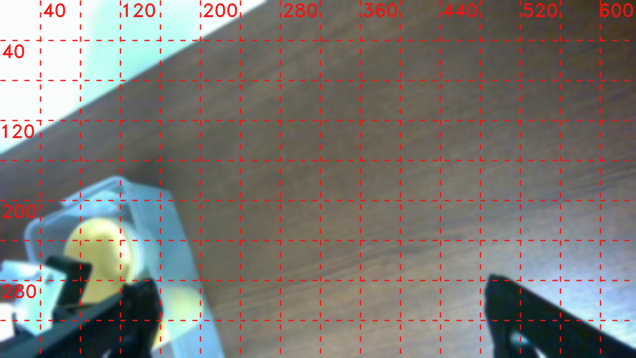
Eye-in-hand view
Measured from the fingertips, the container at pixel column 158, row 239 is 38.8 centimetres away.
